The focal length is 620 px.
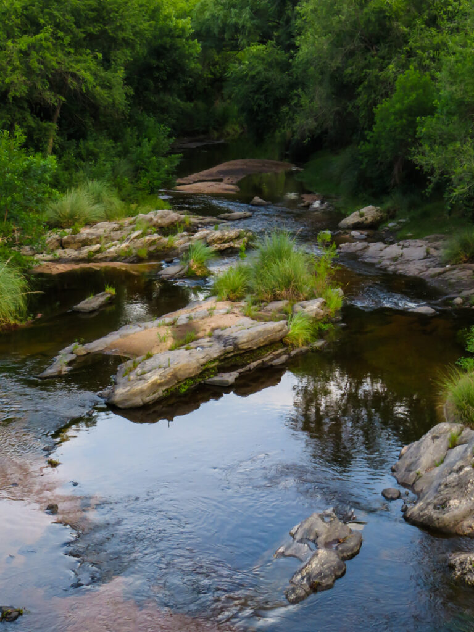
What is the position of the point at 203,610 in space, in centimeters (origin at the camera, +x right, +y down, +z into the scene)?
(-30, 263, 553)

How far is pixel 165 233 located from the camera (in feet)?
69.5

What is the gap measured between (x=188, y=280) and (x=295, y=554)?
11341 mm

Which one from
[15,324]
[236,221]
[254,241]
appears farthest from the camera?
[236,221]

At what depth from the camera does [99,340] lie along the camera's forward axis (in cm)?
1192

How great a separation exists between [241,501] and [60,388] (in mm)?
4174

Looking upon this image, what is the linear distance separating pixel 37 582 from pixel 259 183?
96.5ft

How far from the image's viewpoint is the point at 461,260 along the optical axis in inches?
660

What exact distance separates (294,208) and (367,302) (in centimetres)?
1207

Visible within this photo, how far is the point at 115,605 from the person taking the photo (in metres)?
5.55

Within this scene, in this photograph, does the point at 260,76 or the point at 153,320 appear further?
the point at 260,76

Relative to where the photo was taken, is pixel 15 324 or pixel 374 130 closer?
pixel 15 324

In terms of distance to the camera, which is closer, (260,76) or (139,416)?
(139,416)

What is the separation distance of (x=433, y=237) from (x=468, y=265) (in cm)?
303

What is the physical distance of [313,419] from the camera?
9445 millimetres

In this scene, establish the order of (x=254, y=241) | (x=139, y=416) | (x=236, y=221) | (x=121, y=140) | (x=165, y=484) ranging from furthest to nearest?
(x=121, y=140) → (x=236, y=221) → (x=254, y=241) → (x=139, y=416) → (x=165, y=484)

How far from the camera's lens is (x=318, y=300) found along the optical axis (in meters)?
13.8

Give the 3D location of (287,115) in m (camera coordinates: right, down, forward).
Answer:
(2.96, -11.64, 35.88)

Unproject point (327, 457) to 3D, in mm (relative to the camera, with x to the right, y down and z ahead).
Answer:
(1205, 1887, 8227)

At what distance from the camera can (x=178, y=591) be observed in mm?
5762

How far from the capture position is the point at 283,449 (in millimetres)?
8508

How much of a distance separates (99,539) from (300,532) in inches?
83.4

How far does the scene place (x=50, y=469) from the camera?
7824mm
